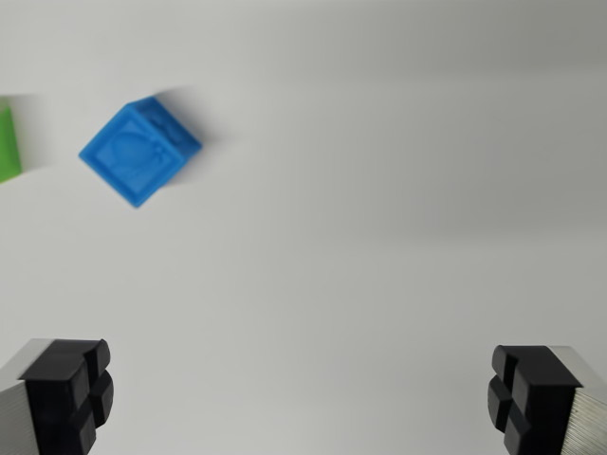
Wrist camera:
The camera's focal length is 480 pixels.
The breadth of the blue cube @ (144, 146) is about 7.0 cm.
